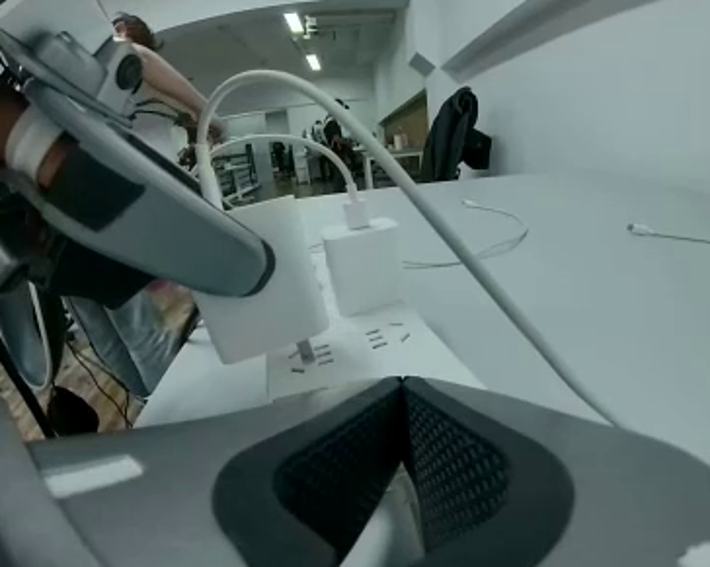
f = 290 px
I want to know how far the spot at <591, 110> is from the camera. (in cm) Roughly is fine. Around 79 cm
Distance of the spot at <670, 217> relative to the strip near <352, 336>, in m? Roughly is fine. Around 0.54 m
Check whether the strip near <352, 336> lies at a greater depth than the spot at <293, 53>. No
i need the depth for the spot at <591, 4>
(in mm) Around 565 mm
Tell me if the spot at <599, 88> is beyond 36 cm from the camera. Yes
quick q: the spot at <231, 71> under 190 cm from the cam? No
